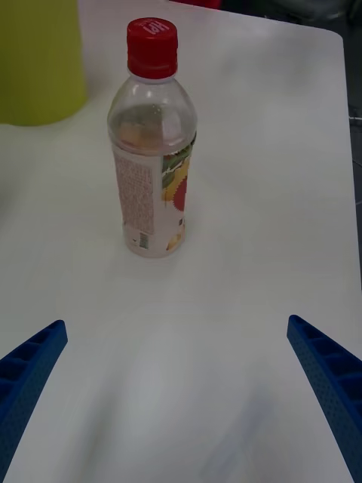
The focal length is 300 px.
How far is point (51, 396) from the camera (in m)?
0.248
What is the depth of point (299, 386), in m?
0.264
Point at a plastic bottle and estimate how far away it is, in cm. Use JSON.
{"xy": [152, 130], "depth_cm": 20.0}
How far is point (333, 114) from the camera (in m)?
0.495
